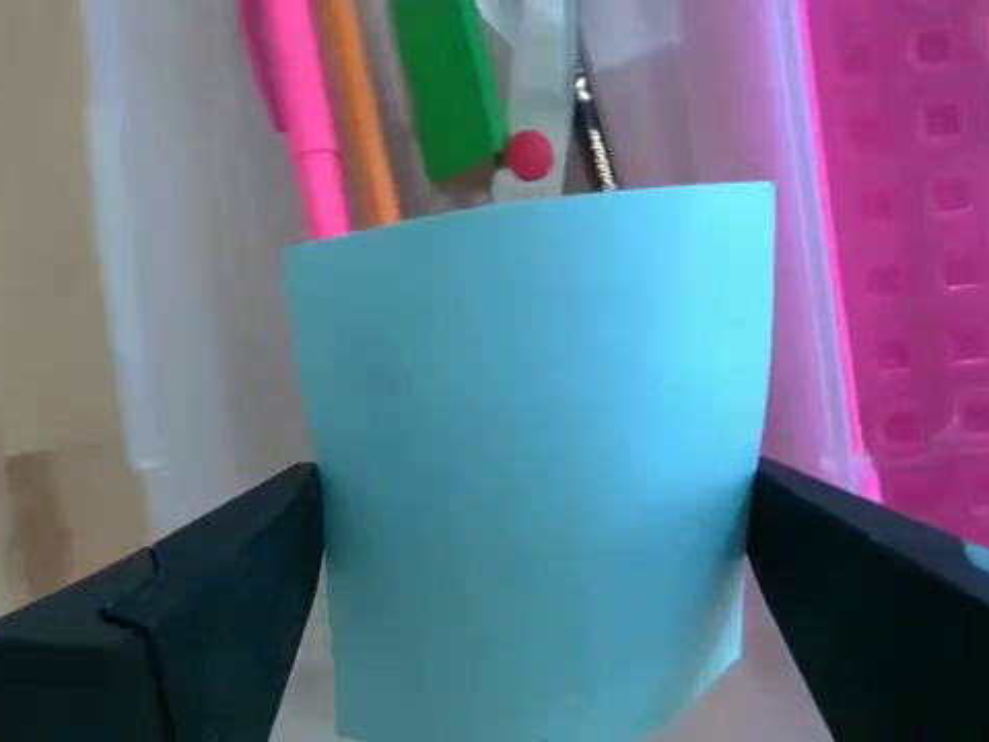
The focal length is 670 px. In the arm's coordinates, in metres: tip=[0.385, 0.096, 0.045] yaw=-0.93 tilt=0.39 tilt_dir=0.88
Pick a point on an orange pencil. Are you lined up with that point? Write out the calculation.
Orange pencil: at (357, 124)
Going straight down, the gripper lands at: (543, 488)
Error right in the image ≈ -0.041 m
Error up in the image ≈ 0.074 m
Image right, in the arm's axes = (cos(yaw), sin(yaw)) = (cos(-0.93), sin(-0.93)) = (0.598, -0.802)
Image up, in the arm's axes = (-sin(yaw), cos(yaw)) = (0.802, 0.598)
Move = error right × image right + error up × image up = -0.041 × (0.598, -0.802) + 0.074 × (0.802, 0.598) = (0.035, 0.077) m
Target = tip + move = (0.385, 0.096) + (0.035, 0.077) = (0.420, 0.173) m
Length of the move = √(0.035² + 0.077²) = 0.085 m
Lined up (within 0.02 m)? 0.085 ≥ 0.02, so no
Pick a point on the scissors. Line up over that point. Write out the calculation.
Scissors: at (592, 126)
Going straight down, the gripper lands at: (543, 488)
Error right in the image ≈ 0.011 m
Error up in the image ≈ 0.073 m
Image right, in the arm's axes = (cos(yaw), sin(yaw)) = (cos(-0.93), sin(-0.93)) = (0.598, -0.802)
Image up, in the arm's axes = (-sin(yaw), cos(yaw)) = (0.802, 0.598)
Move = error right × image right + error up × image up = 0.011 × (0.598, -0.802) + 0.073 × (0.802, 0.598) = (0.065, 0.035) m
Target = tip + move = (0.385, 0.096) + (0.065, 0.035) = (0.450, 0.131) m
Length of the move = √(0.065² + 0.035²) = 0.074 m
Lined up before moving (within 0.02 m)? 0.074 ≥ 0.02, so no
